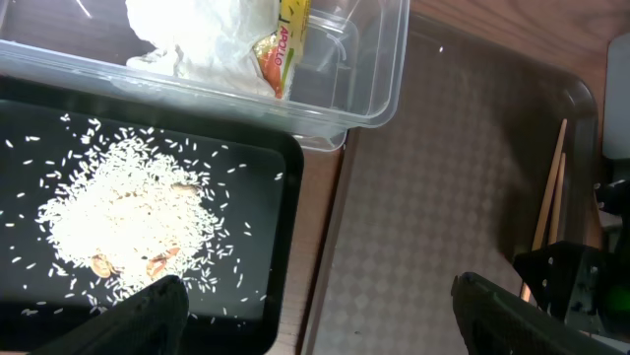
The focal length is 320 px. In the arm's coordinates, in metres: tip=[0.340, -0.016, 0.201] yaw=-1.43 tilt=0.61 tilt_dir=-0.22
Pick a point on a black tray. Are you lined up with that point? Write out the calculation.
Black tray: pixel (33, 103)
Going straight down, the gripper lands at: (261, 238)
Gap right in the picture ≈ -0.191 m
Gap up in the picture ≈ 0.111 m
Picture right, in the arm's axes = (cos(yaw), sin(yaw)) = (cos(-1.43), sin(-1.43)) = (0.140, -0.990)
Picture up, in the arm's axes = (-sin(yaw), cos(yaw)) = (0.990, 0.140)
Move = gap right * picture right + gap up * picture up = -0.191 * (0.140, -0.990) + 0.111 * (0.990, 0.140) = (0.083, 0.205) m
Target = tip + move = (0.340, -0.016) + (0.083, 0.205) = (0.423, 0.189) m
Distance to move = sqrt(0.083^2 + 0.205^2) = 0.221 m
Lined up (within 0.02 m)? 0.221 >= 0.02, so no
